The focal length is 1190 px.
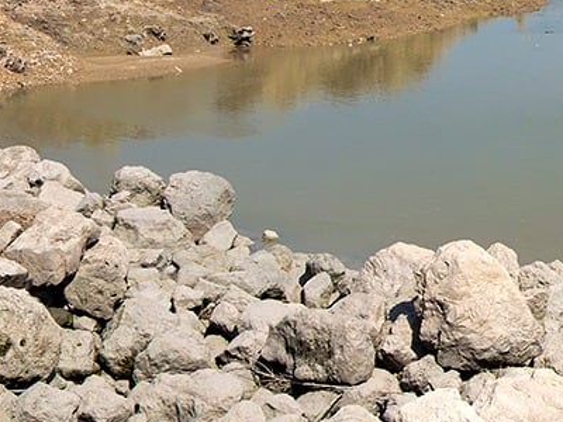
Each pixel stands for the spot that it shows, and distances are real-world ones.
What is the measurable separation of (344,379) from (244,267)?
270 cm

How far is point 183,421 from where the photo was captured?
24.6 feet

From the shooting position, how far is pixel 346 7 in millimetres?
33383

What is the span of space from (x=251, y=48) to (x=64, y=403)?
70.5ft

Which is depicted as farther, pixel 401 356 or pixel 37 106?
pixel 37 106

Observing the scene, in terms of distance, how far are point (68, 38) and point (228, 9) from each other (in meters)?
5.91

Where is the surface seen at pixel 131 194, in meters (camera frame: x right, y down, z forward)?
(-1.55, -0.17, 12.28)

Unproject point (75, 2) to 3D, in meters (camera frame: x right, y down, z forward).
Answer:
(-5.02, -5.09, 29.03)

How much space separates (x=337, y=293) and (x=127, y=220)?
2.41 metres

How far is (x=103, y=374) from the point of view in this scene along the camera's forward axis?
8533 millimetres

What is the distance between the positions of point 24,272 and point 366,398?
3.31 metres

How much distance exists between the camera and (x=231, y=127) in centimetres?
1935

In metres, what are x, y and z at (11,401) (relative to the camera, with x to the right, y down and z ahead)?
(-1.71, 1.21, 7.51)

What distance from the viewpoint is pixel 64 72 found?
24394mm

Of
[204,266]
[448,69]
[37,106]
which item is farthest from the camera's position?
[448,69]

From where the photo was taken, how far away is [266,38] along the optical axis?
29.3 metres

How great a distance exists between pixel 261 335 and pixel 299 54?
66.8 ft

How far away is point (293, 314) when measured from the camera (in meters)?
8.06

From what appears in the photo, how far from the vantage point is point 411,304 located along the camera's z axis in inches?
337

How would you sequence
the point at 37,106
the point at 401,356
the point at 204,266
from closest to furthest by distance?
1. the point at 401,356
2. the point at 204,266
3. the point at 37,106

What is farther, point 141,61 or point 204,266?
point 141,61

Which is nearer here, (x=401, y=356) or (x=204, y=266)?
(x=401, y=356)

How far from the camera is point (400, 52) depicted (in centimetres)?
2862
